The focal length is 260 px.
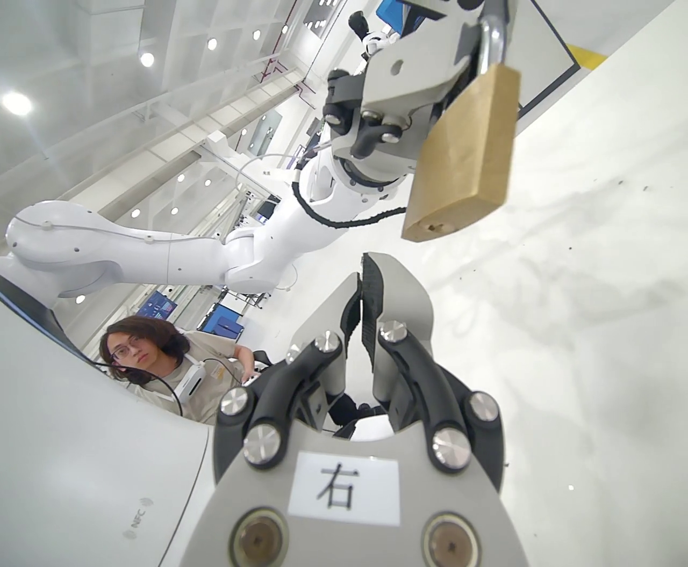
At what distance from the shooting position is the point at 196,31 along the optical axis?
5.158 meters

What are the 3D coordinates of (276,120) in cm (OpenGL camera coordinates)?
(-187.7, 435.8, -730.5)

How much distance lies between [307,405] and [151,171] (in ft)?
23.358

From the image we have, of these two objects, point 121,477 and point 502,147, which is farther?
point 121,477

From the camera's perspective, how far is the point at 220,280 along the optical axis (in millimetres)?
471

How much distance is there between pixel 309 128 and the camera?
7.321m

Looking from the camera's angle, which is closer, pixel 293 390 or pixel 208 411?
pixel 293 390

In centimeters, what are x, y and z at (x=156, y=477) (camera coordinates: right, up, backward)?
(-21.3, -23.7, -27.2)

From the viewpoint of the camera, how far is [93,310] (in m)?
5.358

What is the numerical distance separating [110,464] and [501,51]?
18.02 inches

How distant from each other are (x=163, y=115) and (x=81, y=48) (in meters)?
1.999

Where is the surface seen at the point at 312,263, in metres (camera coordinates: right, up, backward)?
(-0.521, 0.133, -4.571)

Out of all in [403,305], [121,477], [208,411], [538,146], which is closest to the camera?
[403,305]

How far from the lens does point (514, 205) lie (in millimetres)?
346

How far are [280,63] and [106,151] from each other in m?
5.023

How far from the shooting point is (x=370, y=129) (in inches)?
5.34

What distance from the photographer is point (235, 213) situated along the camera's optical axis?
287.48 inches

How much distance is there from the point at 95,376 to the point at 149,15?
721.4 centimetres

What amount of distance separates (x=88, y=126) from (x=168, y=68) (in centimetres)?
204.1

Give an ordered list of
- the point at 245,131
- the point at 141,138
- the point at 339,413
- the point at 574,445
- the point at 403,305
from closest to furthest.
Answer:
the point at 403,305, the point at 574,445, the point at 339,413, the point at 141,138, the point at 245,131

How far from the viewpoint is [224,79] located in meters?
6.242

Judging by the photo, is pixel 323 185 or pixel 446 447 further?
pixel 323 185

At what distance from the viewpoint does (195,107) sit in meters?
5.987
